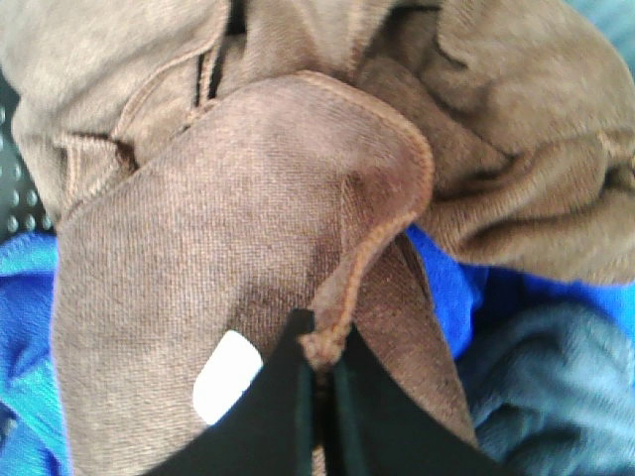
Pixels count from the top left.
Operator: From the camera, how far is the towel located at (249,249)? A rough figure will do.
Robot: roughly 0.15 meters
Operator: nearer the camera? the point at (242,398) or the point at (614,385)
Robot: the point at (242,398)
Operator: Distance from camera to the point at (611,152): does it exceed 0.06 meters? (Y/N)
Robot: Y
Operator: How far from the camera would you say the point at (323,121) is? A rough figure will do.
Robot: roughly 0.15 meters
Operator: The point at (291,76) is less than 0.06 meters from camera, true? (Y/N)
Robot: N
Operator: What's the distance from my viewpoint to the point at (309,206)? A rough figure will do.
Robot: roughly 0.16 meters
